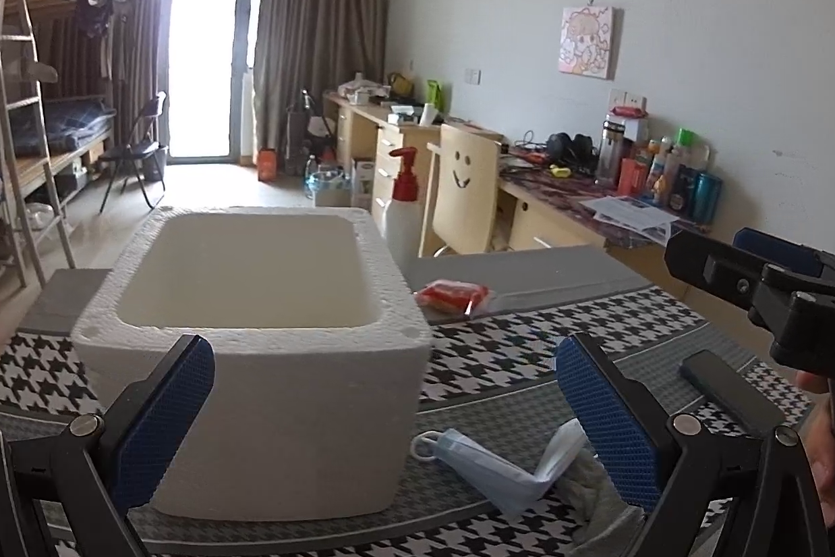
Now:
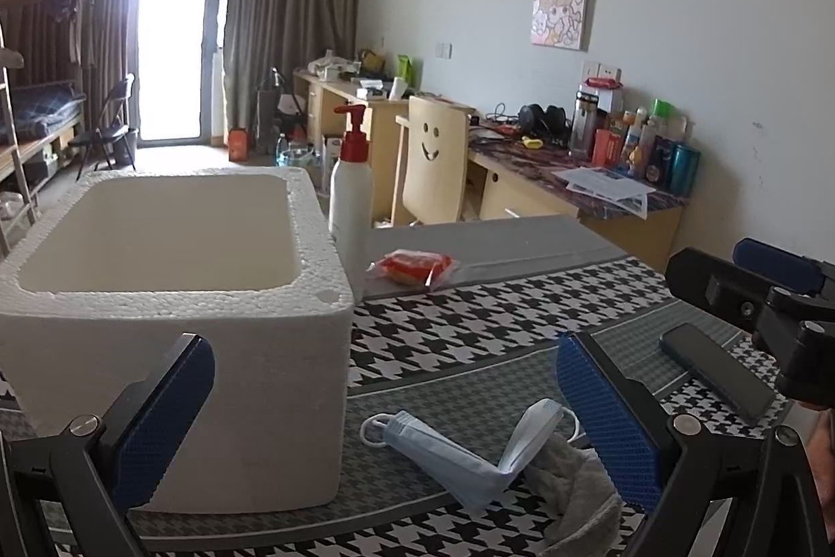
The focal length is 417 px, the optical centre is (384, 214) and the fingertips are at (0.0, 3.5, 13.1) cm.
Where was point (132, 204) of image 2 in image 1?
[209, 242]
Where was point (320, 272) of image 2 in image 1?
[400, 311]
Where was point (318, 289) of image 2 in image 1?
[402, 327]
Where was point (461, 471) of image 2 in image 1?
[503, 480]
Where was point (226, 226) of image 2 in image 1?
[297, 261]
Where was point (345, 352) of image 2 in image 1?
[418, 379]
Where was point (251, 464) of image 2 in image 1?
[323, 476]
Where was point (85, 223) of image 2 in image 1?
[168, 259]
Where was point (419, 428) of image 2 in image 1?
[466, 443]
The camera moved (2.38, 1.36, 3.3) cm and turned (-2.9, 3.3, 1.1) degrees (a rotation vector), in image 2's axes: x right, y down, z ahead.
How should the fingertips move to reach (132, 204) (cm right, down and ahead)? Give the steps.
Same point in image 1: (209, 242)
Lens distortion: too large to triangulate
Estimated depth ≈ 25.0 cm
Right of the camera ≈ -17.4 cm
Down from the camera ≈ -0.7 cm
From the fingertips = (right, down, depth) − fingertips = (-17.4, -0.7, 25.0) − (0.0, 3.5, 13.1) = (-17.4, -4.2, 11.9) cm
Between the fingers? no
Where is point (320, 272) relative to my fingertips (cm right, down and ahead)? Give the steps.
Same point in image 1: (400, 311)
Lens distortion: small
Corrected for the turn = (400, 311) rotated by (2.9, -3.3, -1.1) degrees = (378, 289)
Disparity in x = 378 − 320 = 58 px
Pixels from centre = 378 − 384 = -6 px
Depth = (focal length × move right − pixels from centre × move ahead) / disparity = (417 × 2.38 − (-6) × 3.3) / 58 = (992.46 − (-19.8)) / 58 = 1012.26 / 58 = 17.5 cm
Right of the camera = (x − centre x) × depth / focal length = (320 − 384) × 17.5 / 417 = -2.7 cm
Down from the camera = (y − centre y) × depth / focal length = (272 − 214) × 17.5 / 417 = 2.4 cm
From the fingertips = (right, down, depth) − fingertips = (-2.7, 2.4, 17.5) − (0.0, 3.5, 13.1) = (-2.7, -1.1, 4.4) cm
Between the fingers? no
